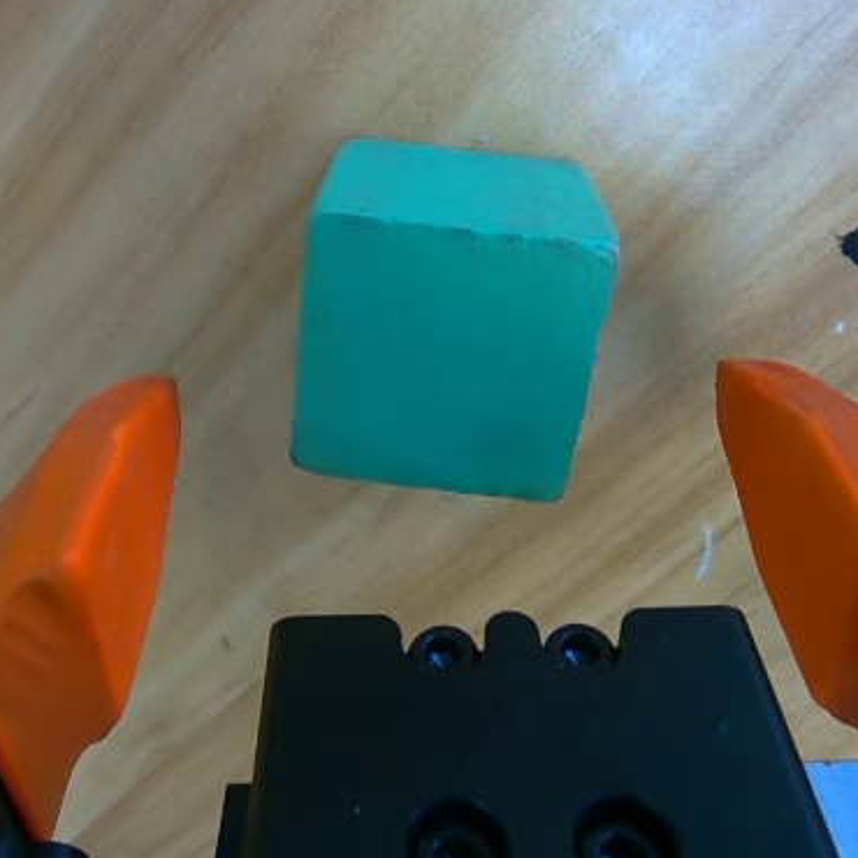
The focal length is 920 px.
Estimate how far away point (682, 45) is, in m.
0.142
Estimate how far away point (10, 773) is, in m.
0.082
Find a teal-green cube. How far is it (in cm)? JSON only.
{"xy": [460, 270], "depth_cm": 11.8}
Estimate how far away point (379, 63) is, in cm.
14.6
